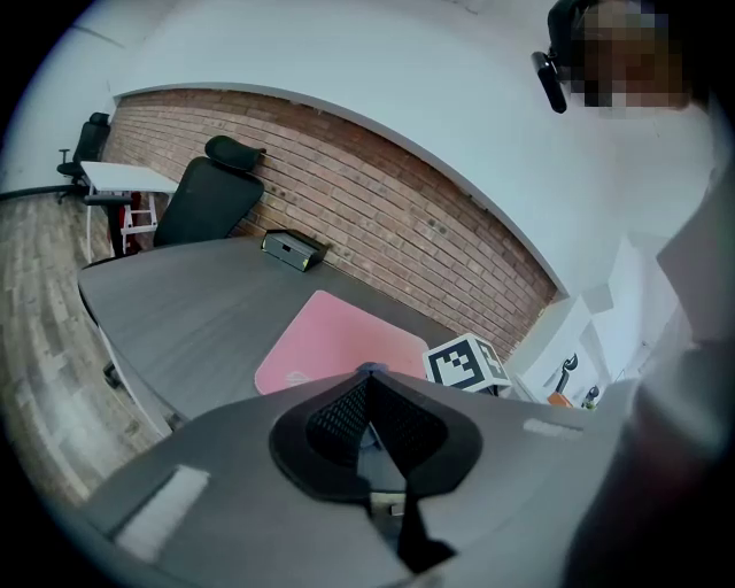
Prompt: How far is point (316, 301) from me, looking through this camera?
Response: 49.1 cm.

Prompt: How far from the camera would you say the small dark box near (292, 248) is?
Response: It's roughly 59.7 cm from the lens.

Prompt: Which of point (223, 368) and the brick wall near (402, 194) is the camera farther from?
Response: The brick wall near (402, 194), by depth.

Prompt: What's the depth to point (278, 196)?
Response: It's about 76.7 cm away.

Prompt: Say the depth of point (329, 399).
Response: It's about 7.1 cm away.

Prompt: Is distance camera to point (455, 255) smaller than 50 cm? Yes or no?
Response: no

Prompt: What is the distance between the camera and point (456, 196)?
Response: It's roughly 77.1 cm from the lens.

